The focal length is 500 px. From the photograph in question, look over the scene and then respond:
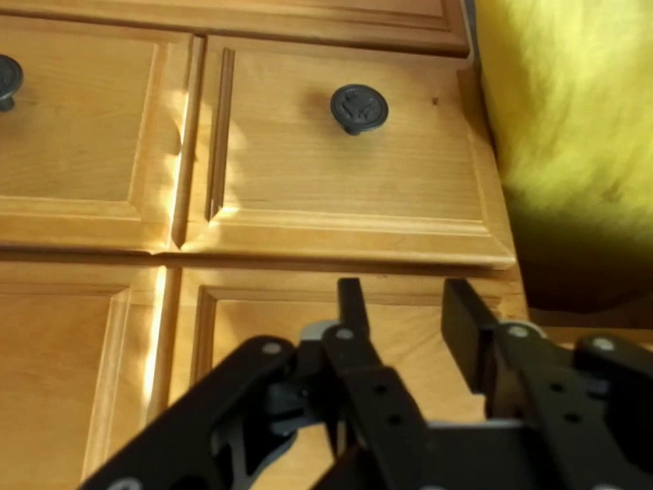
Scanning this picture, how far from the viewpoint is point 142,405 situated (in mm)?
206

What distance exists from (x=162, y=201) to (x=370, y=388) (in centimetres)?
18.2

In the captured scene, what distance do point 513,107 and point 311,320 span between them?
155mm

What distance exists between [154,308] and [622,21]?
244 millimetres

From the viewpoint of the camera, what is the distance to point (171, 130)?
0.264m

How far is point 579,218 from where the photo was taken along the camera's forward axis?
32.9 centimetres

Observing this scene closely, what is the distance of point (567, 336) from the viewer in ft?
0.831

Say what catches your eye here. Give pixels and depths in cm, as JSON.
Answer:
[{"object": "yellow pillow", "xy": [619, 156], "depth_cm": 26.7}, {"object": "dark round knob", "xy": [359, 105], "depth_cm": 26.2}, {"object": "second-row drawer", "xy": [347, 176], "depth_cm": 26.5}]

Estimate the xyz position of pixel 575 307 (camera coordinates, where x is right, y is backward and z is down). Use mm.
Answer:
(218, -443, 55)

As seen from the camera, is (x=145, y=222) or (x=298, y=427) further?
(x=145, y=222)

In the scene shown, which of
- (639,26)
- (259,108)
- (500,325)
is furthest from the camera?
(259,108)

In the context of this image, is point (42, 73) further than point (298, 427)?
Yes

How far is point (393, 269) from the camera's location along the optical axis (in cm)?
26.3

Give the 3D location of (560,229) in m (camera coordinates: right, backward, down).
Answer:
(0.161, -0.347, -0.011)

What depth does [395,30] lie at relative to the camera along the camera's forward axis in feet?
1.060

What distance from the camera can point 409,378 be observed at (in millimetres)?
222

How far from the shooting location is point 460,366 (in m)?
0.150

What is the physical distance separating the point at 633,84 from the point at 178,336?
0.239m
